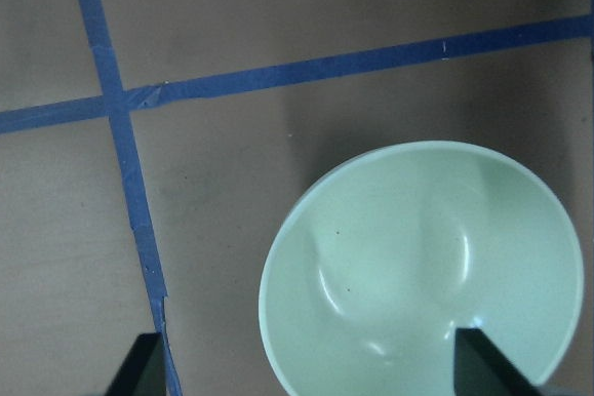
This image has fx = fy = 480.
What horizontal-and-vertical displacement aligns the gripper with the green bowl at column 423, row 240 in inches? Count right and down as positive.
(2.6, -0.5)

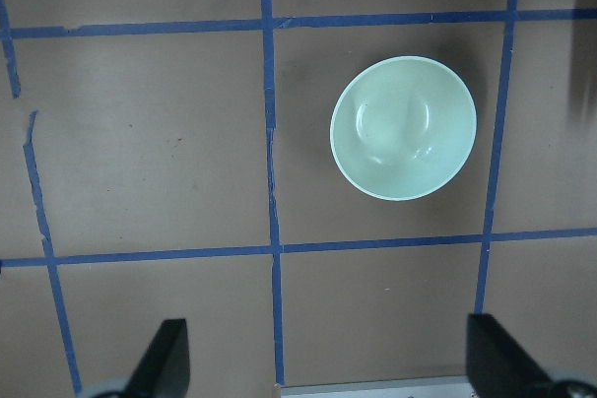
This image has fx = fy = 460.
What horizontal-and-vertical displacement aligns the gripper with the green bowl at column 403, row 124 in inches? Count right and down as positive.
(4.0, -2.4)

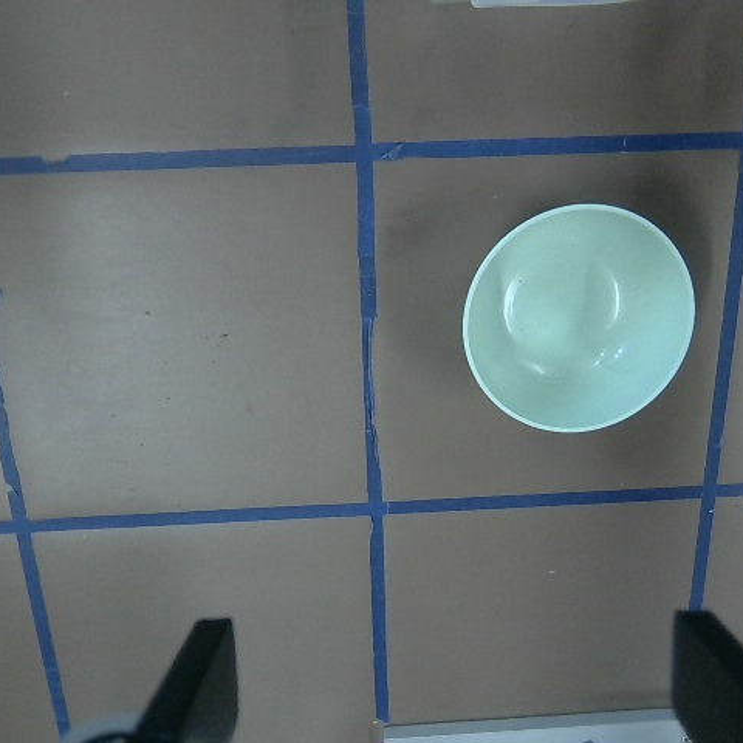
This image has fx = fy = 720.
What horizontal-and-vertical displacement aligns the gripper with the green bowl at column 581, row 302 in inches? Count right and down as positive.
(4.2, -2.7)

